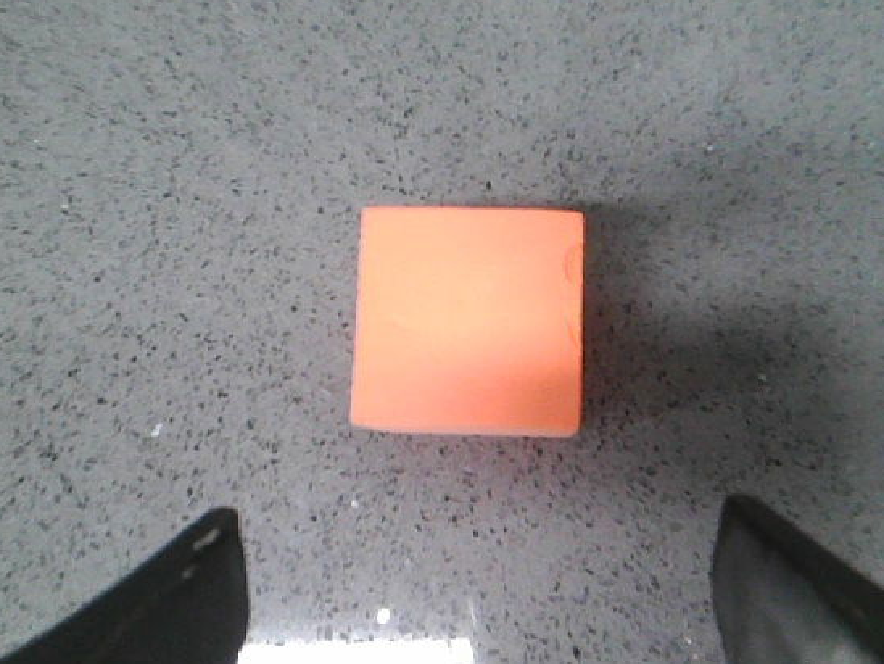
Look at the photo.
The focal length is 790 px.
A grasp on the square requires a jaw opening of about 6.0 cm.
Measured from the camera, the square is 21.1 cm away.
